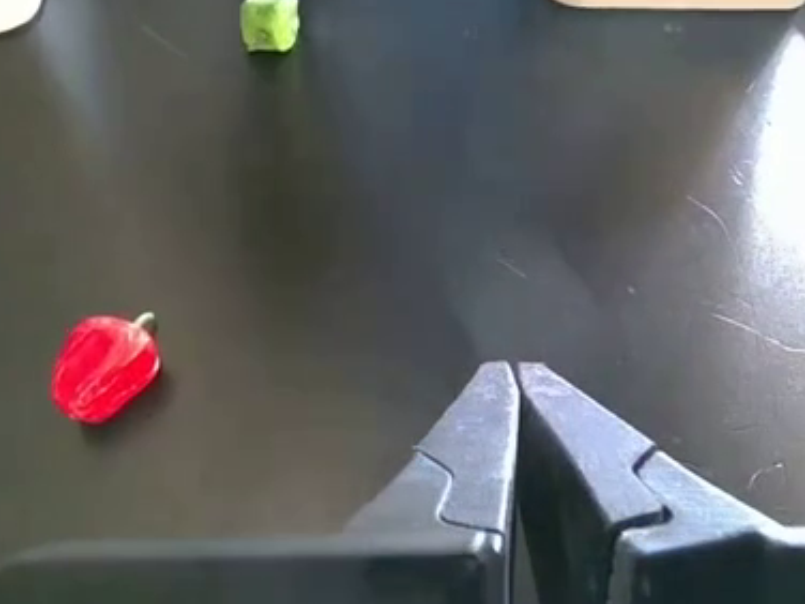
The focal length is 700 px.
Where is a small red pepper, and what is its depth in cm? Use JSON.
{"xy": [110, 354], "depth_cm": 23.7}
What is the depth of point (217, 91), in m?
0.346
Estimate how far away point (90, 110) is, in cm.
33.1
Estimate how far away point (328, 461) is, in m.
0.244
